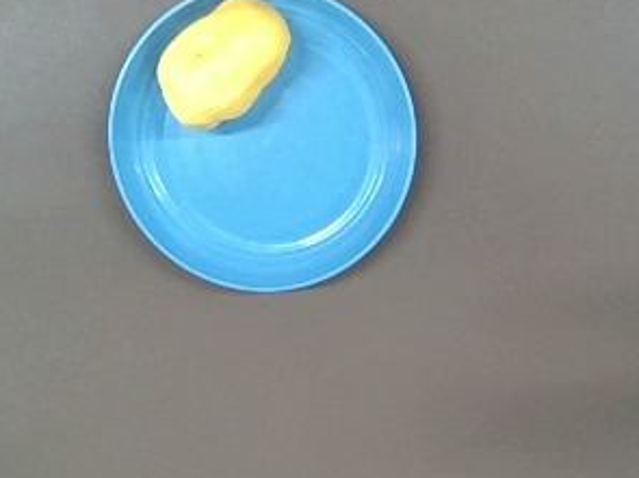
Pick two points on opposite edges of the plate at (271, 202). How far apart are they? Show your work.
True span ≈ 20.1 cm
Opposite edges: (109, 136), (416, 136)
Span in pixels = 416 - 109 = 307 px
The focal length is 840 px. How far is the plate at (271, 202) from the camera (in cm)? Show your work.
Depth = focal length * true span / span in pixels = 840 * 20.1 / 307 = 55.0 cm
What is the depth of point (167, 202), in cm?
56.2
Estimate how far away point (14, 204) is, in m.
0.570
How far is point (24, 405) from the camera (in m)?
0.597
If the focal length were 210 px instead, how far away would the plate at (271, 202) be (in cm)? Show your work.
Depth = focal length * true span / span in pixels = 210 * 20.1 / 307 = 13.7 cm
